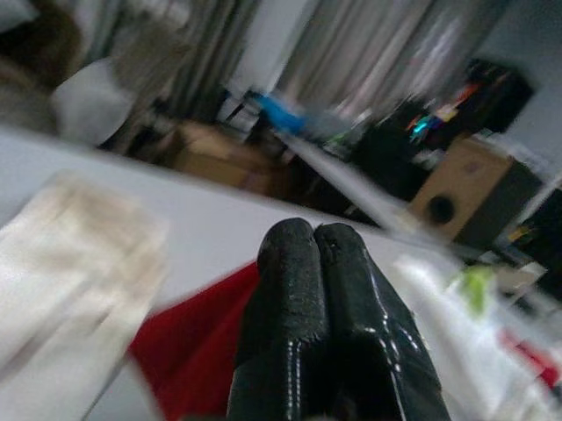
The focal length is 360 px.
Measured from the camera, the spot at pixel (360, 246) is 8.1 centimetres away.
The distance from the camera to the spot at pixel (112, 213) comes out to 34.6 centimetres.
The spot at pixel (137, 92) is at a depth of 107.4 centimetres.
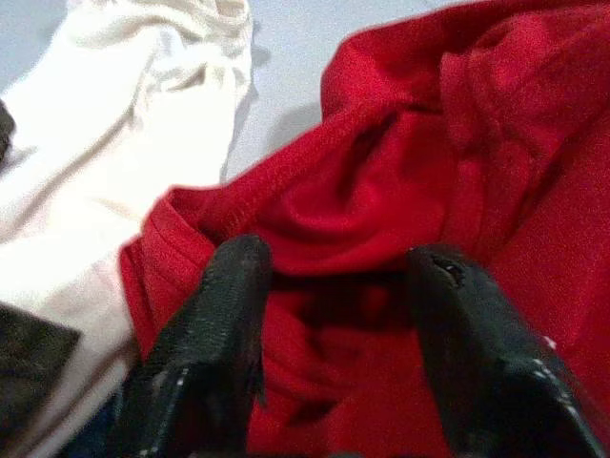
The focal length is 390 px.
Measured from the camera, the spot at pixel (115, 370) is 11.4 centimetres away.
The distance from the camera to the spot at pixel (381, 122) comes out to 13.3 centimetres.
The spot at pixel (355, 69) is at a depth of 15.2 centimetres.
